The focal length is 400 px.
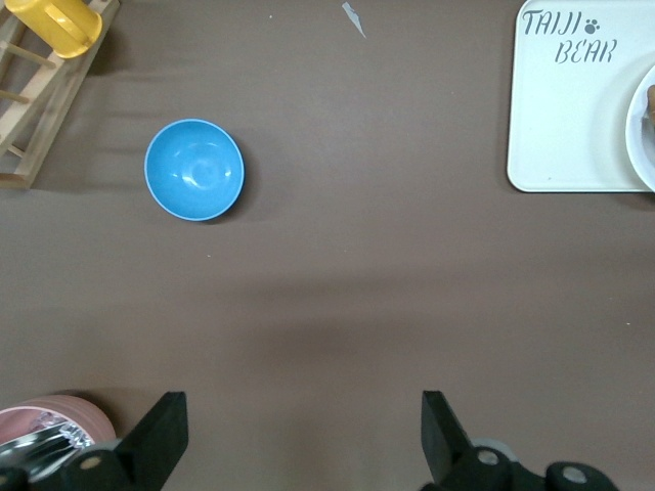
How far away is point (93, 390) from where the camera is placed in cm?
64.5

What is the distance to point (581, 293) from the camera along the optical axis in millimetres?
598

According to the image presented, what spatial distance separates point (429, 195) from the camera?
1.905 feet

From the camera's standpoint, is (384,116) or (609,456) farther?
(609,456)

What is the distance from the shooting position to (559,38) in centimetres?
54.2

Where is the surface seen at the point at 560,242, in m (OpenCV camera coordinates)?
(0.342, -0.011, 0.587)

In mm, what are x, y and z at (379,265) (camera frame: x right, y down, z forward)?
(73, 23, 599)

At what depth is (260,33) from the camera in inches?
21.66

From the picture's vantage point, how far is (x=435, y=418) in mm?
127

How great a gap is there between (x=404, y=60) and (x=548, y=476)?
0.558m

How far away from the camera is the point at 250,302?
613 mm

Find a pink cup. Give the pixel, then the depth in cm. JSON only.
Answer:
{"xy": [56, 417], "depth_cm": 61.3}

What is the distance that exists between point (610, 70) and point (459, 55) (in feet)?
0.693

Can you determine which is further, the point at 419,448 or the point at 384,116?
the point at 419,448

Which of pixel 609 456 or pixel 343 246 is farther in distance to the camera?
pixel 609 456

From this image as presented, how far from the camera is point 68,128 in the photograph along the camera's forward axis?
0.577 meters

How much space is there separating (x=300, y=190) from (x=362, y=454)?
1.449ft

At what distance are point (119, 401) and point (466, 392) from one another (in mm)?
564
